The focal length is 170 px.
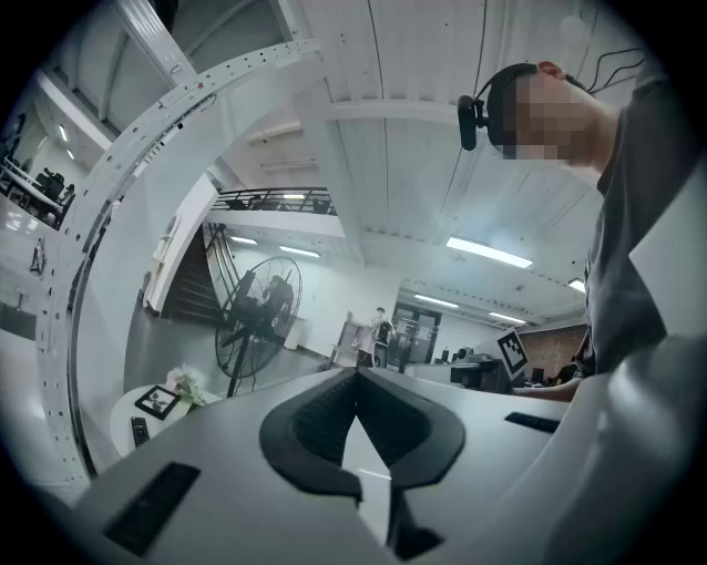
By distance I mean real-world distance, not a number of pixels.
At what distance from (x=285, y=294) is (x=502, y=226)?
2.625m

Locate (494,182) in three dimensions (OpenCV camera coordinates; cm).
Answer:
(144.8, -103.3, 126.2)

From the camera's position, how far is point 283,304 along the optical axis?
104.7 cm

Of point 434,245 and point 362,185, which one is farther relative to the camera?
point 434,245

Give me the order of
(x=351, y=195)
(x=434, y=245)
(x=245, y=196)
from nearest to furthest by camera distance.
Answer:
(x=351, y=195)
(x=434, y=245)
(x=245, y=196)

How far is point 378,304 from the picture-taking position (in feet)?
11.936

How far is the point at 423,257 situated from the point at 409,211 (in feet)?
3.646

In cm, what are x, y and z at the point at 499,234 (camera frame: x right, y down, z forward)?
(202.6, -67.5, 185.2)

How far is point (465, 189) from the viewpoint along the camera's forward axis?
5.006 feet

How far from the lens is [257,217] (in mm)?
3489

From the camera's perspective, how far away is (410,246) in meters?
2.823

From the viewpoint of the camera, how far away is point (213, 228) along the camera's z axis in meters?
3.755

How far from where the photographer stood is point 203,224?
3.843 meters

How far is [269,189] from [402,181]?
3.849 meters

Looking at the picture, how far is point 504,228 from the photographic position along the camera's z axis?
5.651ft

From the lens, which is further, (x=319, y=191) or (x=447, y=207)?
(x=319, y=191)

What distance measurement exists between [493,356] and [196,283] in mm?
4130
